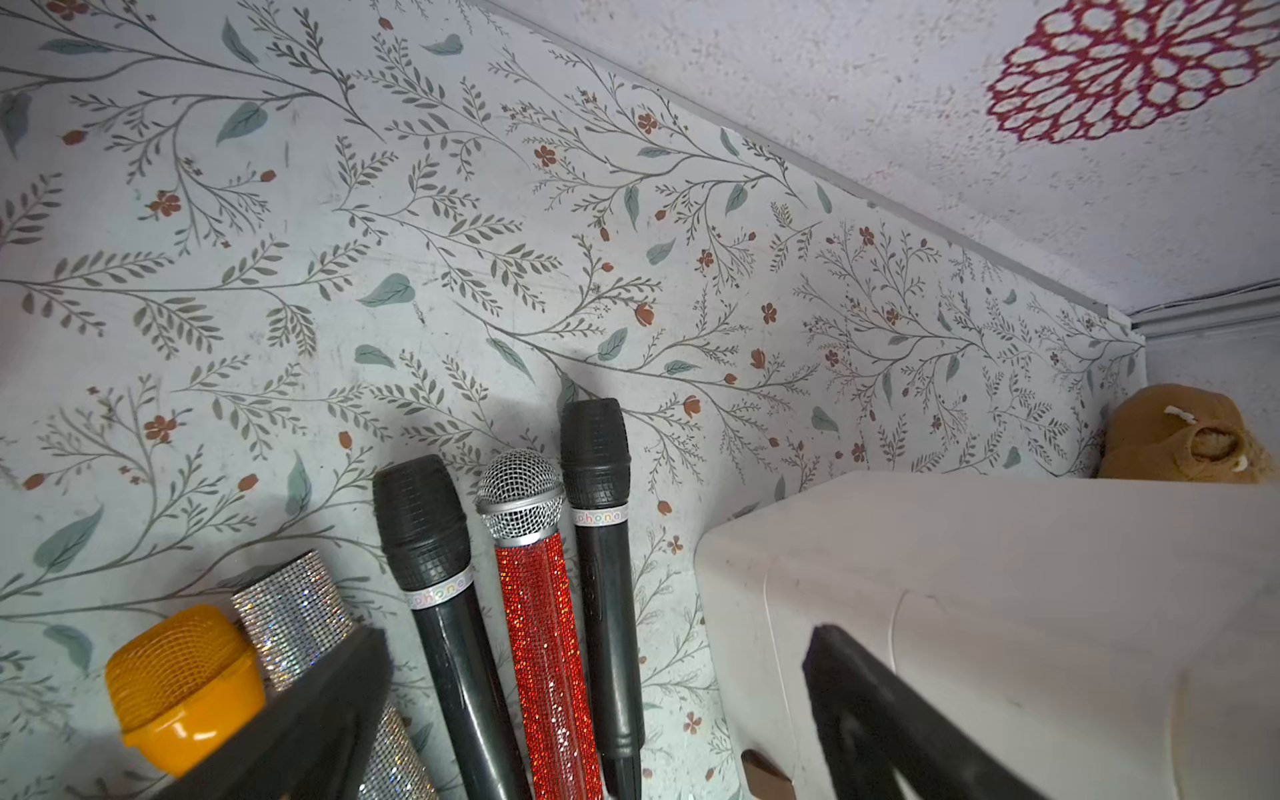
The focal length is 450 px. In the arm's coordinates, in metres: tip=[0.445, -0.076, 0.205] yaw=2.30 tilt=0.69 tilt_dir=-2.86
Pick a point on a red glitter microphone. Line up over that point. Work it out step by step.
Red glitter microphone: at (522, 490)
Spot straight below the gripper: (509, 533)
Gap right in the image ≈ 0.007 m
Gap up in the image ≈ 0.022 m
Image right, in the arm's axes = (cos(yaw), sin(yaw)) = (cos(2.30), sin(2.30)) = (-0.666, 0.746)
Image up, in the arm's axes = (-sin(yaw), cos(yaw)) = (-0.746, -0.666)
Move = gap right × image right + gap up × image up = 0.007 × (-0.666, 0.746) + 0.022 × (-0.746, -0.666) = (-0.021, -0.009) m
Goal = tip + move = (0.445, -0.076) + (-0.021, -0.009) = (0.424, -0.085) m
Distance to move = √((-0.021)² + (-0.009)²) = 0.023 m
Already lined up (within 0.02 m)? 0.023 ≥ 0.02, so no
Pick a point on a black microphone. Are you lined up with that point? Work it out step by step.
Black microphone: at (420, 515)
Spot straight below the gripper: (509, 533)
Gap right in the image ≈ -0.046 m
Gap up in the image ≈ 0.012 m
Image right, in the arm's axes = (cos(yaw), sin(yaw)) = (cos(2.30), sin(2.30)) = (-0.666, 0.746)
Image up, in the arm's axes = (-sin(yaw), cos(yaw)) = (-0.746, -0.666)
Move = gap right × image right + gap up × image up = -0.046 × (-0.666, 0.746) + 0.012 × (-0.746, -0.666) = (0.022, -0.042) m
Goal = tip + move = (0.445, -0.076) + (0.022, -0.042) = (0.467, -0.118) m
Distance to move = √(0.022² + (-0.042)²) = 0.047 m
Lined up (within 0.02 m)? 0.047 ≥ 0.02, so no
